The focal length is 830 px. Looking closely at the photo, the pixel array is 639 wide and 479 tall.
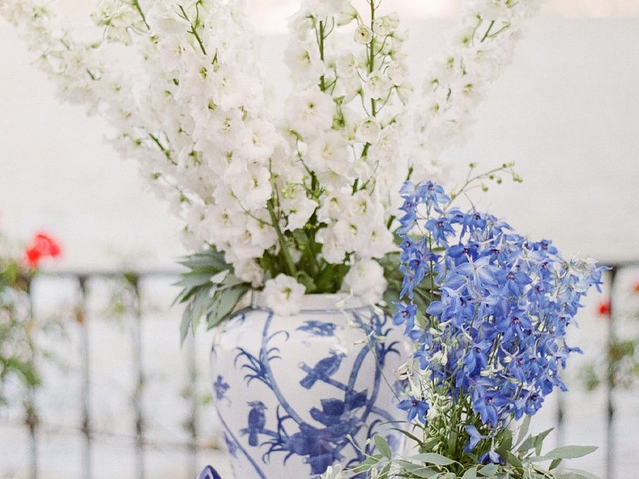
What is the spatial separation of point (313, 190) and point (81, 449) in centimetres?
411

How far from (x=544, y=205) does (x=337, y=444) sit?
34.8ft

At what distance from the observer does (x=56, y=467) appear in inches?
167

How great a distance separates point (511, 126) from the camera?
493 inches

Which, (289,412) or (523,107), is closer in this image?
(289,412)

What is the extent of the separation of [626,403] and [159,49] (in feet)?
20.9

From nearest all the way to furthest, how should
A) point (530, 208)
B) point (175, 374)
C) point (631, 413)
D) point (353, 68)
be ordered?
point (353, 68) < point (175, 374) < point (631, 413) < point (530, 208)

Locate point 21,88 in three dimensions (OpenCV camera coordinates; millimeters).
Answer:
(-5226, -2651, 14521)

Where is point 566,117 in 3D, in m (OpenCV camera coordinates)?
(3.73, -1.84, 12.63)

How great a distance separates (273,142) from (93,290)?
3.13m

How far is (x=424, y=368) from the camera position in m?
0.74

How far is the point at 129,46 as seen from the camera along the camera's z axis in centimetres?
93

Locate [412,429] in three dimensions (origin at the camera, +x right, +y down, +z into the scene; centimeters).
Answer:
(9, 19, 83)

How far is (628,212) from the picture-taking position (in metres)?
11.0

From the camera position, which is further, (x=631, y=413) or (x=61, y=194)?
(x=61, y=194)

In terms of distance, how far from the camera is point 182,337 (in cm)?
101

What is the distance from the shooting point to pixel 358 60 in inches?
34.8

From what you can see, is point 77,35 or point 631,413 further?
point 631,413

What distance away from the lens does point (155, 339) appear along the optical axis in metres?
8.52

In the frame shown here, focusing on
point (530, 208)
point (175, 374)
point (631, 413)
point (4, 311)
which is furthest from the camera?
point (530, 208)

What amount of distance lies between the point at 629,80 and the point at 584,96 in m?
0.79

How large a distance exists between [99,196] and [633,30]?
8696 mm

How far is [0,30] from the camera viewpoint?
48.7 ft
